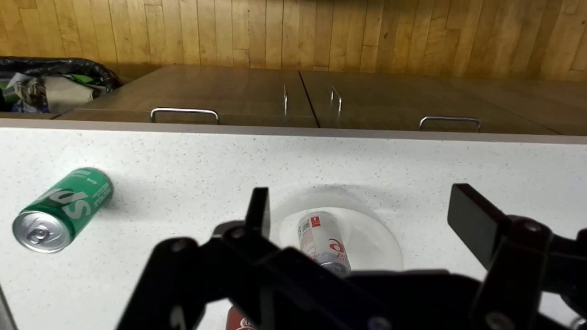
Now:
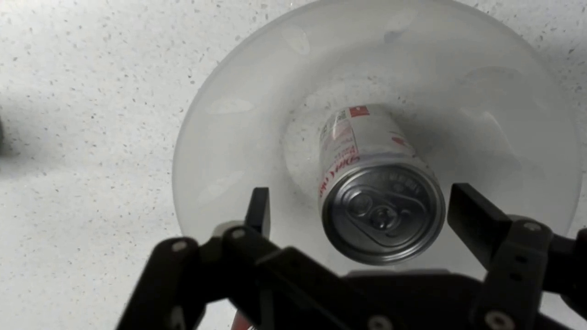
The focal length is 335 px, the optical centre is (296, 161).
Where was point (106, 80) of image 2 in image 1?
[190, 180]
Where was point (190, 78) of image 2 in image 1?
[238, 187]
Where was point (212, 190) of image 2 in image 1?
hidden
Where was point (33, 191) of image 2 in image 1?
[119, 229]
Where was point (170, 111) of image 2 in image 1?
[222, 200]
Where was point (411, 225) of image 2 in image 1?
hidden
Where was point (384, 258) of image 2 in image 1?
hidden
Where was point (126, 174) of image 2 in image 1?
[185, 228]
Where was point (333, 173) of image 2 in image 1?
hidden
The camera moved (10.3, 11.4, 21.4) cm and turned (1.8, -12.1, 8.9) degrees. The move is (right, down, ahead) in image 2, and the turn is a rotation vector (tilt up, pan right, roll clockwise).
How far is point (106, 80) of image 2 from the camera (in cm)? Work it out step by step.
Match in image 1: (190, 180)
Lens distortion: small
Without the rotation = (190, 180) rotated by (-1.8, 12.1, -8.9) degrees = (268, 200)
Parallax in x = 268 - 106 = 162 px
Pixels from centre = 268 - 296 = -28 px
Depth = (focal length · move right - pixels from centre · move ahead) / parallax = (335 · 10.3 - (-28) · 21.4) / 162 = (3450.5 - (-599.2)) / 162 = 4049.7 / 162 = 25.0 cm
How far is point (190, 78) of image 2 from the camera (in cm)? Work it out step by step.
Match in image 1: (238, 187)
Lens distortion: small
Without the rotation = (238, 187) rotated by (-1.8, 12.1, -8.9) degrees = (314, 200)
Parallax in x = 314 - 190 = 124 px
Pixels from centre = 314 - 296 = 18 px
Depth = (focal length · move right - pixels from centre · move ahead) / parallax = (335 · 10.3 - 18 · 21.4) / 124 = (3450.5 - 385.2) / 124 = 3065.3 / 124 = 24.7 cm
